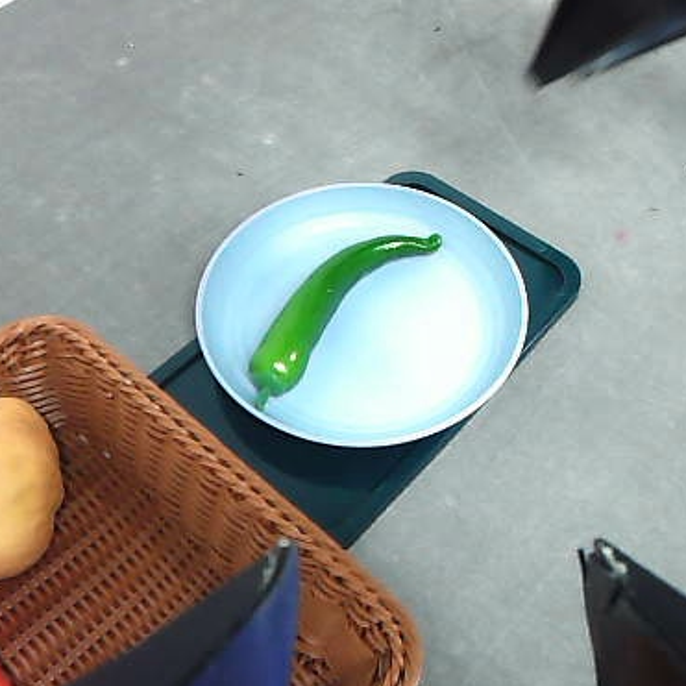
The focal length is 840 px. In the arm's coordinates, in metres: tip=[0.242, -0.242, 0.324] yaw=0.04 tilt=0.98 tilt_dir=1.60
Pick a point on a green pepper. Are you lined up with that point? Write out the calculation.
Green pepper: at (280, 357)
Spot straight below the gripper: below the picture
Gap right in the picture ≈ -0.094 m
Gap up in the picture ≈ 0.256 m
Picture right, in the arm's axes = (cos(yaw), sin(yaw)) = (cos(0.04), sin(0.04)) = (0.999, 0.040)
Picture up, in the arm's axes = (-sin(yaw), cos(yaw)) = (-0.040, 0.999)
Move = gap right × picture right + gap up × picture up = -0.094 × (0.999, 0.040) + 0.256 × (-0.040, 0.999) = (-0.104, 0.252) m
New position = tip + move = (0.242, -0.242) + (-0.104, 0.252) = (0.138, 0.010) m
Length of the move = √((-0.104)² + 0.252²) = 0.273 m
Lined up (within 0.02 m)? 0.273 ≥ 0.02, so no
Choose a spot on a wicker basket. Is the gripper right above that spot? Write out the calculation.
Wicker basket: at (165, 511)
Spot straight below the gripper: below the picture
Gap right in the picture ≈ -0.147 m
Gap up in the picture ≈ 0.166 m
Picture right, in the arm's axes = (cos(yaw), sin(yaw)) = (cos(0.04), sin(0.04)) = (0.999, 0.040)
Picture up, in the arm's axes = (-sin(yaw), cos(yaw)) = (-0.040, 0.999)
Move = gap right × picture right + gap up × picture up = -0.147 × (0.999, 0.040) + 0.166 × (-0.040, 0.999) = (-0.153, 0.160) m
New position = tip + move = (0.242, -0.242) + (-0.153, 0.160) = (0.089, -0.082) m
Length of the move = √((-0.153)² + 0.160²) = 0.221 m
Lined up (within 0.02 m)? 0.221 ≥ 0.02, so no
